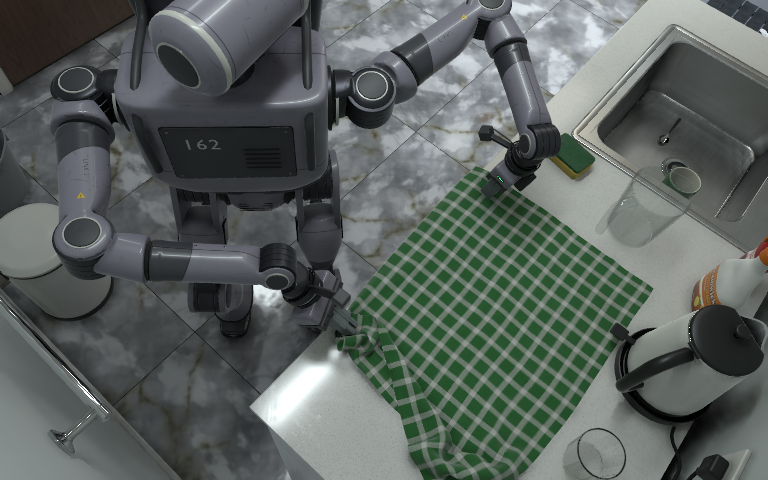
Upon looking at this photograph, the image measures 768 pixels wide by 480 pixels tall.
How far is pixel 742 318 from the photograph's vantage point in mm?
975

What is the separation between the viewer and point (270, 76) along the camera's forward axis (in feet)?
3.27

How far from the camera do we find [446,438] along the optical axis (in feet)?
3.35

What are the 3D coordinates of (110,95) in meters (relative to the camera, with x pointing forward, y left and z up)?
(1.014, 0.464, 0.245)

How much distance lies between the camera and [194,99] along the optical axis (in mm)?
960

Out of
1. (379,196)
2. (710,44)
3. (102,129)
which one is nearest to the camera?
(102,129)

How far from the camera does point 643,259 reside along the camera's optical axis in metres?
1.25

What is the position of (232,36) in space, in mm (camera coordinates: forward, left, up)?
(810, 206, 276)

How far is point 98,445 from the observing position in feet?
3.70

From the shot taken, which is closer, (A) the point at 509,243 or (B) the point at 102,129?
(B) the point at 102,129

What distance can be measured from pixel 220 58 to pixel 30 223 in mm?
1271

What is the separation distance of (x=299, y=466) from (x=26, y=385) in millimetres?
512

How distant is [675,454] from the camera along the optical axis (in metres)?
1.15

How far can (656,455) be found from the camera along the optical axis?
106.1cm

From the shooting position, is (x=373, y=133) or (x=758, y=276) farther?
(x=373, y=133)

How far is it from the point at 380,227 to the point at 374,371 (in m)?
1.24

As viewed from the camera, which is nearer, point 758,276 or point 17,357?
point 758,276

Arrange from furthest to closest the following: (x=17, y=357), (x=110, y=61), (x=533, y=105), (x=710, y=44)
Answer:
(x=110, y=61) → (x=710, y=44) → (x=17, y=357) → (x=533, y=105)

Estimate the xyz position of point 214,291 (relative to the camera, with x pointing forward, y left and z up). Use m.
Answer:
(1.601, 0.454, -0.138)

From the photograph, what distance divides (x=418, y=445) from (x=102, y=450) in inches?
23.50

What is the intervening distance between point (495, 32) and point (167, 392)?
1.50 meters

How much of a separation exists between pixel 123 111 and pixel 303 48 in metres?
0.31

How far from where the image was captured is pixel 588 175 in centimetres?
134.6
